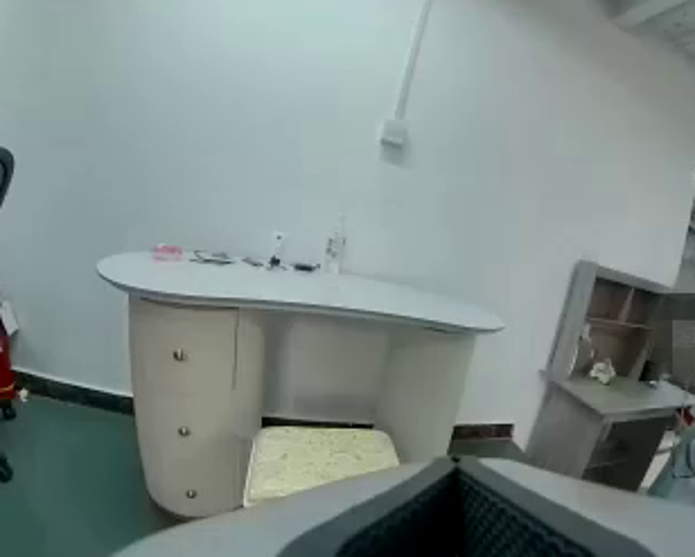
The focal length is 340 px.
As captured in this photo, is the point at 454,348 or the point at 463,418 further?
the point at 463,418

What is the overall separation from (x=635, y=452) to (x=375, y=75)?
2320 mm

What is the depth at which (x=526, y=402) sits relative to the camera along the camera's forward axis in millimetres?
1523

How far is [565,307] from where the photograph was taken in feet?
4.694

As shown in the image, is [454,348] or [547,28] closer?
[454,348]

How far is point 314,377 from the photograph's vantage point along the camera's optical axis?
4.704 feet

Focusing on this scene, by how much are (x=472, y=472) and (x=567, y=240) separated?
1.658m

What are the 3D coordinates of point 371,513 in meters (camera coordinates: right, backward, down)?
(0.003, -0.075, 0.058)

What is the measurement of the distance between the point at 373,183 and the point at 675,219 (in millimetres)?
1821

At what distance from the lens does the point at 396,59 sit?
1239mm

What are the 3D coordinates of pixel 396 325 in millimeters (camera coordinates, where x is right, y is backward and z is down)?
(147, -1050, 148)

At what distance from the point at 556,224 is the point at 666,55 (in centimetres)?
142.0

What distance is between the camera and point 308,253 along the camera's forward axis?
1.339m

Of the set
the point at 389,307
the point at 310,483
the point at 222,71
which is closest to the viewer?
the point at 310,483

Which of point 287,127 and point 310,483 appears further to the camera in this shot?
point 287,127

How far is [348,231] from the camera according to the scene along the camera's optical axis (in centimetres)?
133.5

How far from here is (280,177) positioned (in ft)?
4.224

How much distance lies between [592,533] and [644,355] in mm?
2083

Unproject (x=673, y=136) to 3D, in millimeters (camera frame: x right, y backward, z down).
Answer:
(1832, -1323, -904)

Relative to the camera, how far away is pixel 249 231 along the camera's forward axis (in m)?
1.312

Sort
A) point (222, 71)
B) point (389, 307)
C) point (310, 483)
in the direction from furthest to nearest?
point (222, 71)
point (389, 307)
point (310, 483)

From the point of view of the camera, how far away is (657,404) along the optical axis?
3.657ft

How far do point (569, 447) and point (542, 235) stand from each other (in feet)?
3.392
